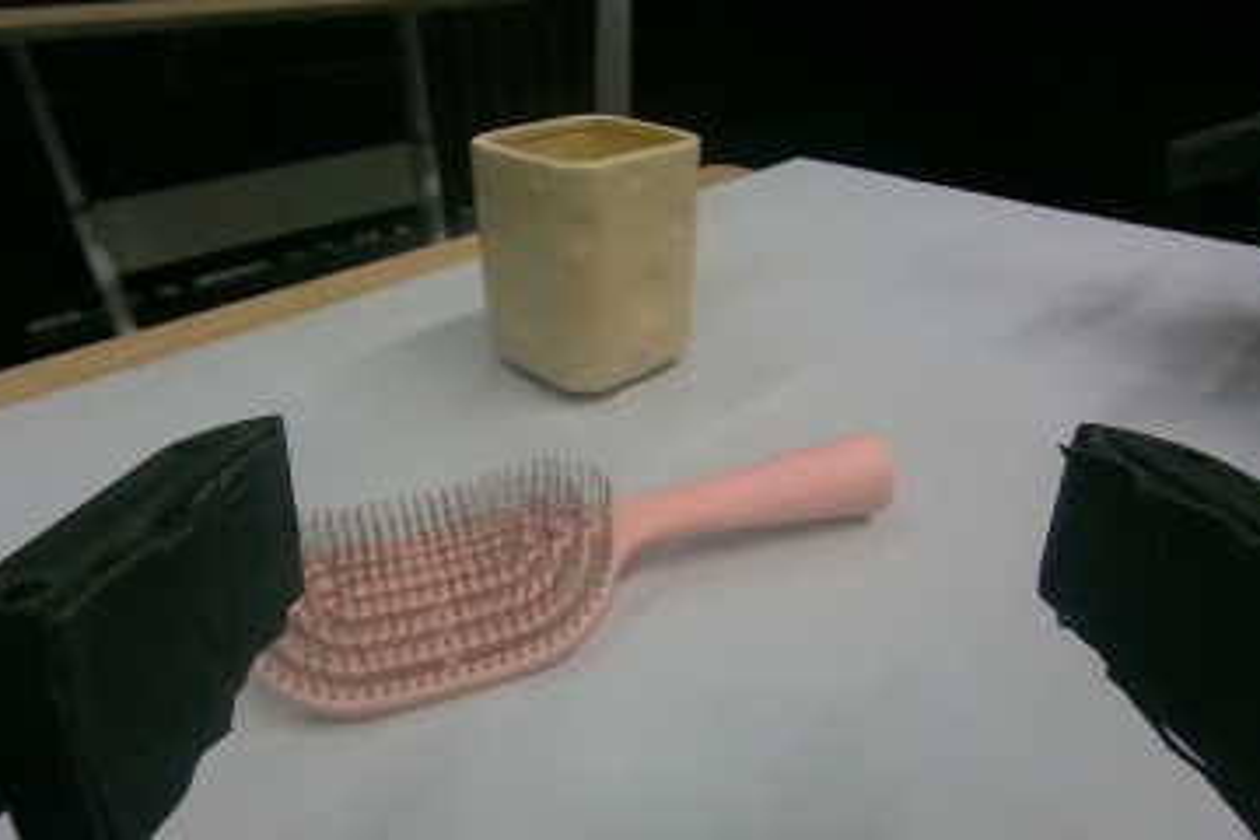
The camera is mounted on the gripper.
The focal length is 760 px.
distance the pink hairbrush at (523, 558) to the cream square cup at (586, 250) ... 13.5 centimetres
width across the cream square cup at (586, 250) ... 10.0 centimetres
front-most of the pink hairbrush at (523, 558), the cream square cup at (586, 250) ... The pink hairbrush
